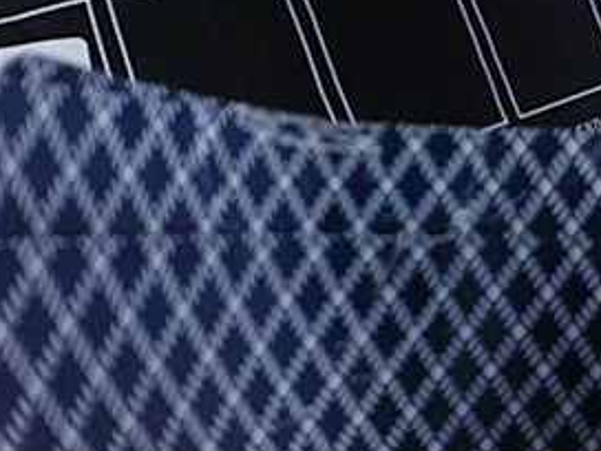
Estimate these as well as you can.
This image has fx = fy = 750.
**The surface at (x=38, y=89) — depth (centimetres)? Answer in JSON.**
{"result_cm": 4}

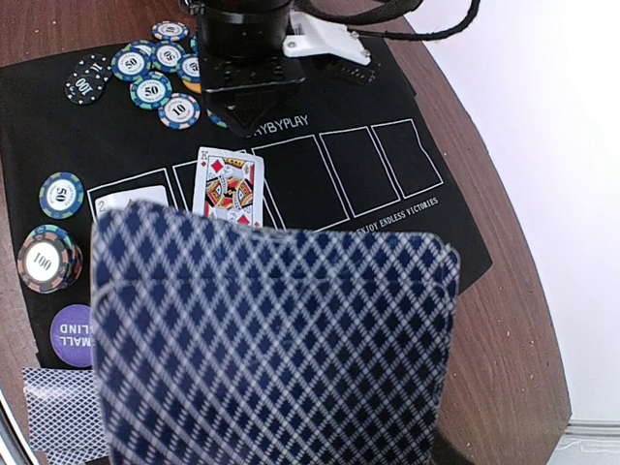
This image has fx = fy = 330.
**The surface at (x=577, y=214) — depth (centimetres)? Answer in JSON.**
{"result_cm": 42}

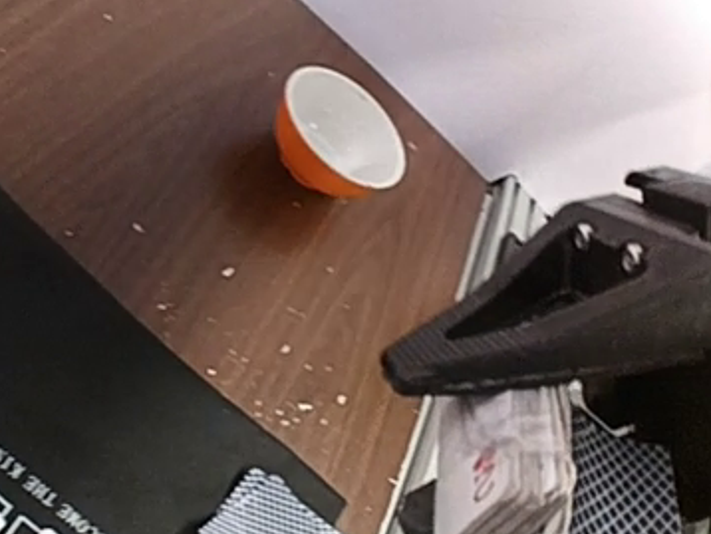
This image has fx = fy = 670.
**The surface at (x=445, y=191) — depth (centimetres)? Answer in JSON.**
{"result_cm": 68}

